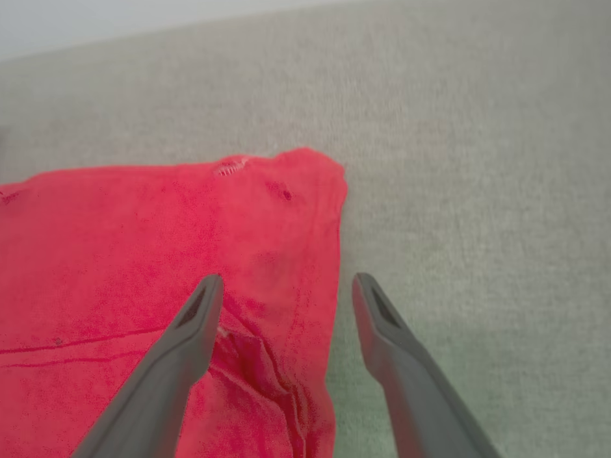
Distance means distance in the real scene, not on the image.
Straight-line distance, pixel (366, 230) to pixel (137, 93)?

217 millimetres

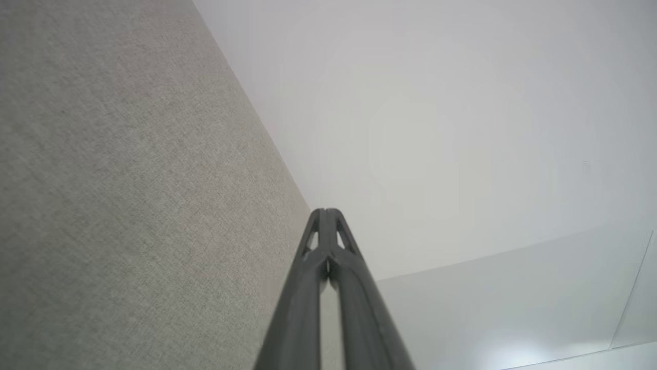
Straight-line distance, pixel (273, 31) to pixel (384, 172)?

400 millimetres

